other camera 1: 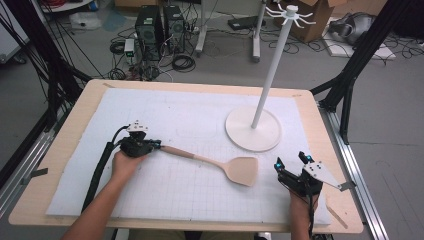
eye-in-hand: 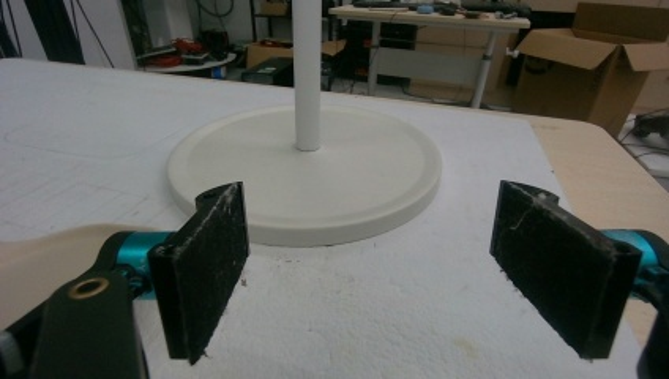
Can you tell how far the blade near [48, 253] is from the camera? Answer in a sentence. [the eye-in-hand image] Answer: The camera's distance to the blade near [48, 253] comes out to 18.1 centimetres.
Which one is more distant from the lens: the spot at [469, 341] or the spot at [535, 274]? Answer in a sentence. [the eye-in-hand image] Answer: Of the spot at [469, 341] and the spot at [535, 274], the more distant from the viewpoint is the spot at [469, 341].
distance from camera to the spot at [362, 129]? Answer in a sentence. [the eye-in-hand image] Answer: The picture puts the spot at [362, 129] at a depth of 30.1 centimetres.
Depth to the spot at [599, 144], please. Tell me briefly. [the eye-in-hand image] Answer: The spot at [599, 144] is at a depth of 35.8 centimetres.
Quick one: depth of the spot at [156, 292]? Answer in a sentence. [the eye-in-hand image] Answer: The z-distance from the camera to the spot at [156, 292] is 6.2 centimetres.
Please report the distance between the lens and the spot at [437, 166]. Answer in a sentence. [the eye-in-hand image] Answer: The spot at [437, 166] appears at a camera distance of 24.0 centimetres.
